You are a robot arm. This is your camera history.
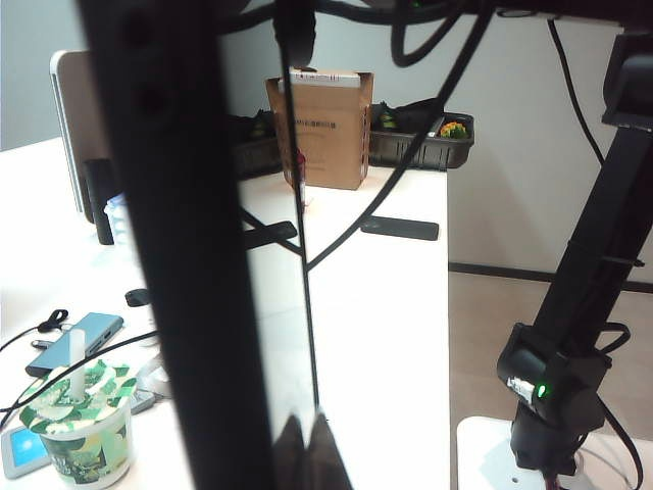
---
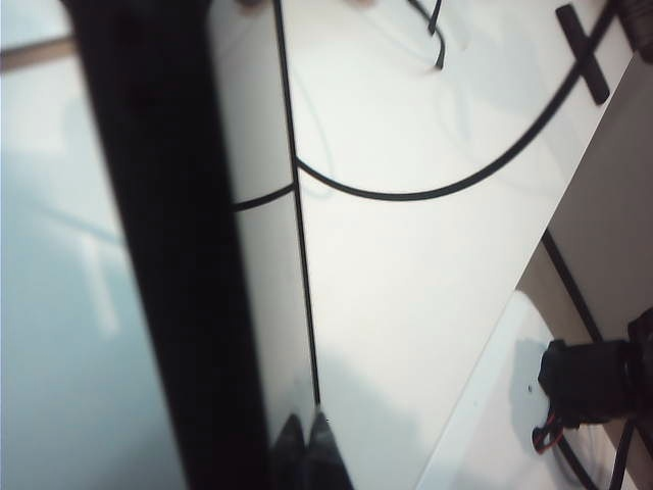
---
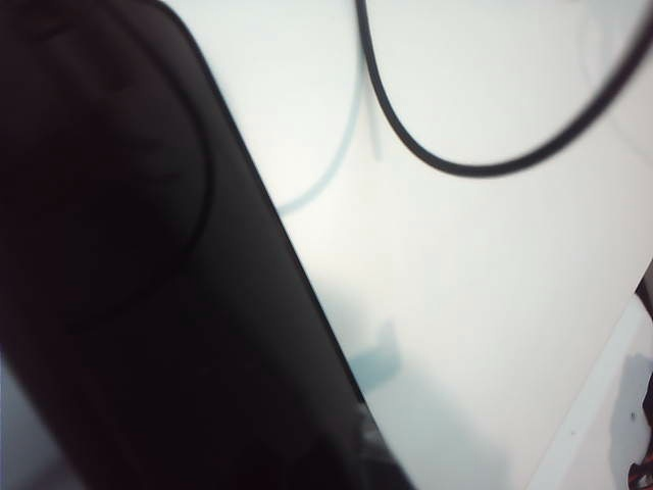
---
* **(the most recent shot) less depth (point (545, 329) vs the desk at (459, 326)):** The desk at (459, 326).
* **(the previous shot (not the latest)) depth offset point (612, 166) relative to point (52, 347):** 175.3 cm.
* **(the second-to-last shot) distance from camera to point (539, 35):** 63.5 cm.
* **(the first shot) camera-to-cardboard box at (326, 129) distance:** 120.0 cm.
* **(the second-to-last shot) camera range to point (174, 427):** 16.8 cm.
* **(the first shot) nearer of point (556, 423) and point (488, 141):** Point (556, 423).
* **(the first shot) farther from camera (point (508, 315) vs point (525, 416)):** Point (508, 315).
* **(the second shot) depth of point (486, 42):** 48.7 cm.
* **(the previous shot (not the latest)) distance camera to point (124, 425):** 15.7 cm.
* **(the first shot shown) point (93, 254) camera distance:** 85.3 cm.
